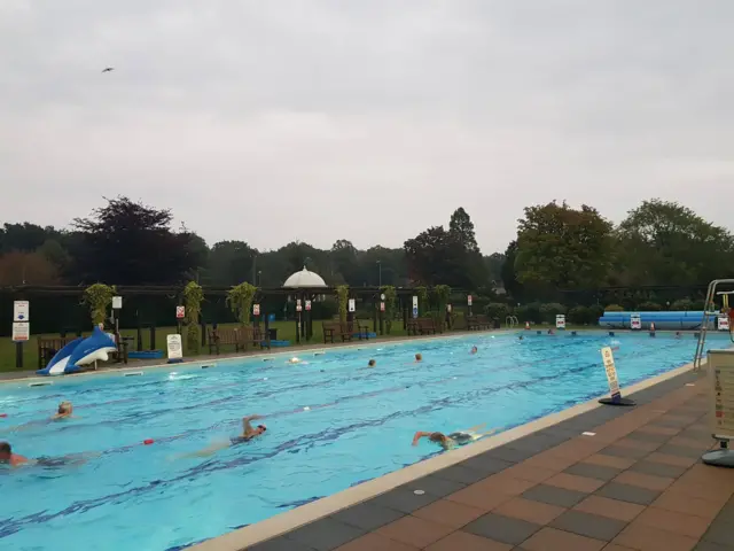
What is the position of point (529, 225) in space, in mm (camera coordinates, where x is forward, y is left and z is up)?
(37844, -11629, 3575)

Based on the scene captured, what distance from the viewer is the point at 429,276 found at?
191ft

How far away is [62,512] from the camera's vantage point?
5555mm

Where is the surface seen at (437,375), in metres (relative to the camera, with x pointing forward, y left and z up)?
(14.20, -1.90, -2.70)

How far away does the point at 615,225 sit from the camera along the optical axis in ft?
155

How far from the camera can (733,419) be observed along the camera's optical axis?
15.9ft

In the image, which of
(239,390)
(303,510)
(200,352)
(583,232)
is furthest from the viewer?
(583,232)

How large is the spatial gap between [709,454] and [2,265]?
49.5m

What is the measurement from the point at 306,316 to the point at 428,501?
68.8 ft

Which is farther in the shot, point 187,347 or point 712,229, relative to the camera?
point 712,229

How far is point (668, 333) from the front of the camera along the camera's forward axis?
24.3 meters

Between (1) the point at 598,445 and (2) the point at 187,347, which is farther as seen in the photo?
(2) the point at 187,347

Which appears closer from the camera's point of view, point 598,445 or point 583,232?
point 598,445

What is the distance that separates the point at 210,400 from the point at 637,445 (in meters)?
8.24

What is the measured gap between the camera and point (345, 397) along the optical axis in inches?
442

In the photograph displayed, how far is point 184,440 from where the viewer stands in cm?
808

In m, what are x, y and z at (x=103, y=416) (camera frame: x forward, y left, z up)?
(9.70, 4.84, -2.58)

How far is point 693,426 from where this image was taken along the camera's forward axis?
6.41 m

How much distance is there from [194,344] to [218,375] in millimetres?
4139

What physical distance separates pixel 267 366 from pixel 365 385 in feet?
13.9

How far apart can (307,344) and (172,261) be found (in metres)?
23.3

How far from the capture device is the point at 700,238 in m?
41.9

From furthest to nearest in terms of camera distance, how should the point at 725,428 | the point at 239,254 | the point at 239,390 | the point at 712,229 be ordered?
1. the point at 239,254
2. the point at 712,229
3. the point at 239,390
4. the point at 725,428
